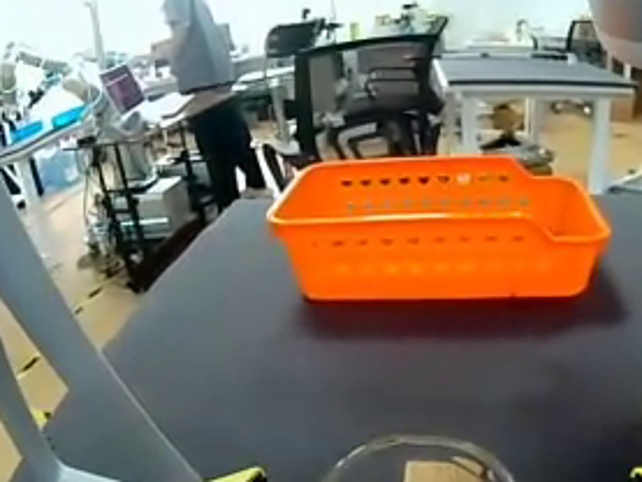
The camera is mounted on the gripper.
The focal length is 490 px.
At what distance from the camera does the surface at (413, 420) appear in inches? A rough figure will do. Leave out the unit.
=> 12
At what distance from the camera does the surface at (112, 191) appear in inches? A rough figure will do. Leave out the unit.
=> 97
At what distance from the camera does the surface at (156, 464) appear in inches? A rough figure will do. Leave out the unit.
=> 9
At what distance from the camera does the surface at (550, 337) appear in inches? A rough figure will do. Leave out the unit.
=> 14
At what distance from the camera does the surface at (225, 144) appear in inches? A rough figure will do. Leave out the unit.
=> 101
At what distance from the camera does the surface at (450, 170) appear in inches? A rough figure will do. Leave out the unit.
=> 20
